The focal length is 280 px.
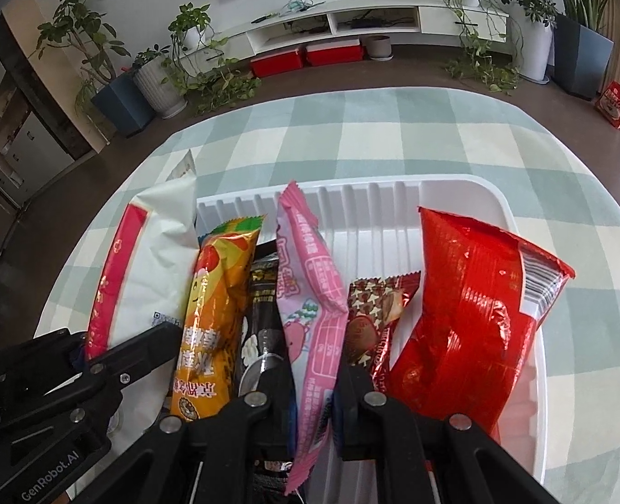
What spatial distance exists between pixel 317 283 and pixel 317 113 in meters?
0.22

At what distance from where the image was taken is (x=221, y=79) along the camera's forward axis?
1509mm

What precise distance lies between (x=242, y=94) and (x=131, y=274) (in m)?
1.69

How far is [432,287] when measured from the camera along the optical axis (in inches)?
3.90

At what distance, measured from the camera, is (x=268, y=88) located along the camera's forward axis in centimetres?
146.6

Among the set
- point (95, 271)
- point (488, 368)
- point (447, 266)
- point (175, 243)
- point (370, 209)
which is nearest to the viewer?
point (488, 368)

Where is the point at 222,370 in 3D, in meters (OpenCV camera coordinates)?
(-0.040, 0.053, 0.113)

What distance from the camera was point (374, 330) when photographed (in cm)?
11.5

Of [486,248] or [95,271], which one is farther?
[95,271]

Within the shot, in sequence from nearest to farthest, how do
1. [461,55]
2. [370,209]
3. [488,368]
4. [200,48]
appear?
[488,368]
[370,209]
[461,55]
[200,48]

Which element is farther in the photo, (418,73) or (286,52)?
(286,52)

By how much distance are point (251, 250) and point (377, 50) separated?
1.77 metres

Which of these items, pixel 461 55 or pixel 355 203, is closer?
pixel 355 203

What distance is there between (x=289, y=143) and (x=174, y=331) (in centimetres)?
19.0

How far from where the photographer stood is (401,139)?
213mm

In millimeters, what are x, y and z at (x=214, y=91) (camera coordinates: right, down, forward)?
(-612, -1053, 1524)

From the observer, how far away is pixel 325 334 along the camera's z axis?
0.298 ft

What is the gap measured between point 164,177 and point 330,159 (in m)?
0.19

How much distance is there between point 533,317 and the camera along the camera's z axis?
2.84 inches

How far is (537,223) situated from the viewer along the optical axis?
0.462 ft

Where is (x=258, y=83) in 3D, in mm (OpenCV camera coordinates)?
(-322, -1068, 1513)

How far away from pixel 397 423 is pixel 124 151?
2.38 m

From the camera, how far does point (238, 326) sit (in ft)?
0.41
